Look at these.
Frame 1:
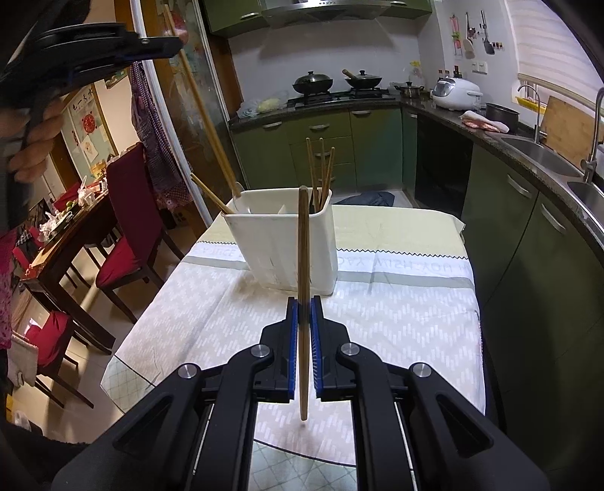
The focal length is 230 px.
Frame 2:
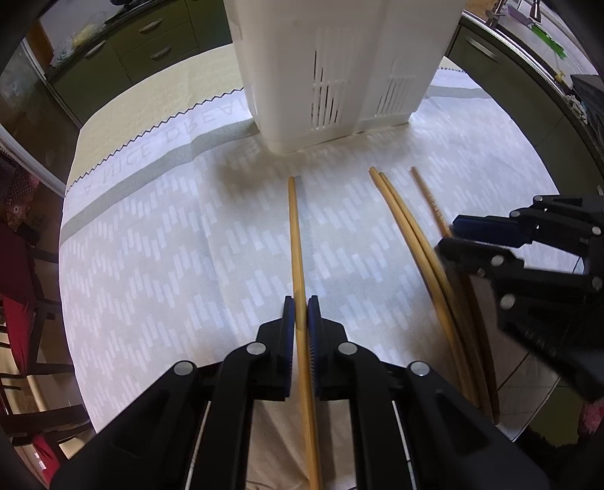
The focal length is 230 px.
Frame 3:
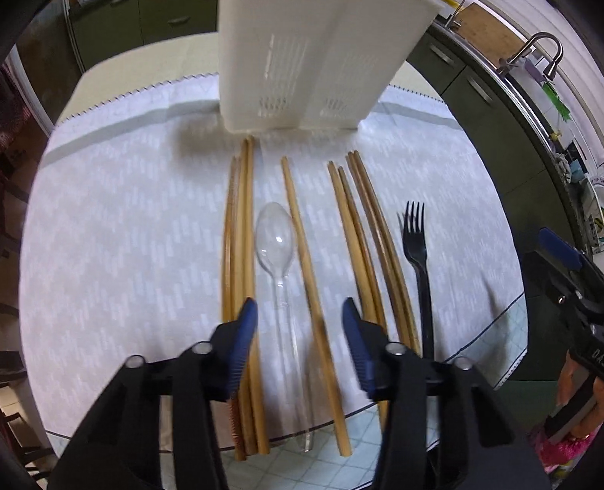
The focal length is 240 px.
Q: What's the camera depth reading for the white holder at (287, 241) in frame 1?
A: 0.30 metres.
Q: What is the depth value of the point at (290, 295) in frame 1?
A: 0.38 metres.
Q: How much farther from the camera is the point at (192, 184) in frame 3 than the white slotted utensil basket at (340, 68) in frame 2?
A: 0.06 metres.
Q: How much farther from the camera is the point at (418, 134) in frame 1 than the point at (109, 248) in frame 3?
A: 1.10 metres.
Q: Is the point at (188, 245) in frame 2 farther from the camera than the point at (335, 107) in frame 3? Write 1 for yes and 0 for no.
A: 0
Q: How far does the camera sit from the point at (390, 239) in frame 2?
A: 0.14 metres.
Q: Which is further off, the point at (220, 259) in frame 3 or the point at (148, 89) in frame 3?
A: The point at (148, 89) in frame 3.
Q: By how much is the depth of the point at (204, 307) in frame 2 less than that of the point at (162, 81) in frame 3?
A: 0.06 metres.
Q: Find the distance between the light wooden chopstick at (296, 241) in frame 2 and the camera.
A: 0.14 metres.
